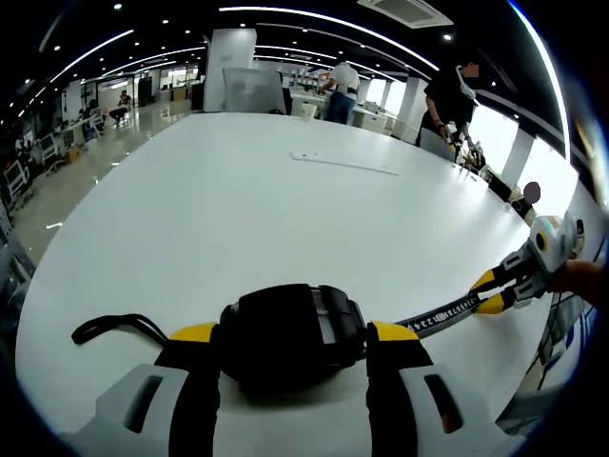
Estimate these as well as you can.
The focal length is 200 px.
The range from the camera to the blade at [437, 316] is 7 inches.
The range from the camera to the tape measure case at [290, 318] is 3 inches.
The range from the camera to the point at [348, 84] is 86 inches.
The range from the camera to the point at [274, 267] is 8 inches.
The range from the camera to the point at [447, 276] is 9 inches.
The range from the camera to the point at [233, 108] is 34 inches.
